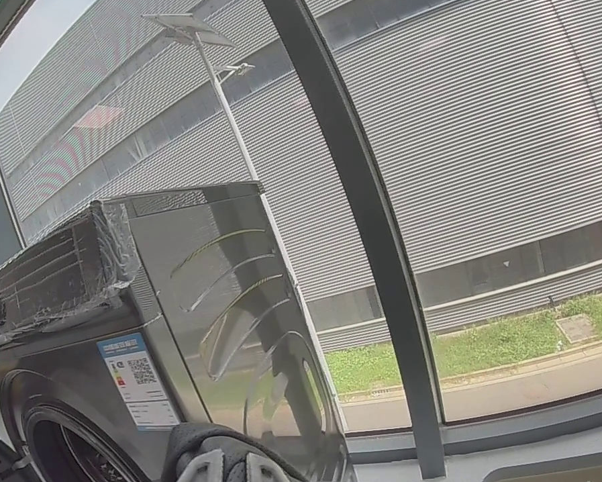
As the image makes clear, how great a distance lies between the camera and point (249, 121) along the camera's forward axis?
893 millimetres

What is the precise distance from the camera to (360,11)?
77.2 centimetres

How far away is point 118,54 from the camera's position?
3.177ft

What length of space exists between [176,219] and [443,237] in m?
0.668

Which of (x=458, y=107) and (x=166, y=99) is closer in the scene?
(x=458, y=107)

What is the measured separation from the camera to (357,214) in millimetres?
750

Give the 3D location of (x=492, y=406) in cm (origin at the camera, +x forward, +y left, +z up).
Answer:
(87.5, -55.3, -44.0)

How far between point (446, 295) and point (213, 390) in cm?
69.4

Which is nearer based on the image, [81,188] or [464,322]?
[464,322]

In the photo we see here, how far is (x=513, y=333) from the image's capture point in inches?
32.79

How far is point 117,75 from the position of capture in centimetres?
98.4

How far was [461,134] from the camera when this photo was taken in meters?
0.780

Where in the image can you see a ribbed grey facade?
(548, 70)

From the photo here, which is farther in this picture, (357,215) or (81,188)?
(81,188)

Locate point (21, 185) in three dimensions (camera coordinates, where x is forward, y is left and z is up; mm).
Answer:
(1236, 1226, 279)

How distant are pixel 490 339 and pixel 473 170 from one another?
0.421 meters

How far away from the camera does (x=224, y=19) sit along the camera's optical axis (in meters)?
0.854

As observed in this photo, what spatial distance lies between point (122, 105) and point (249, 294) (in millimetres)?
883
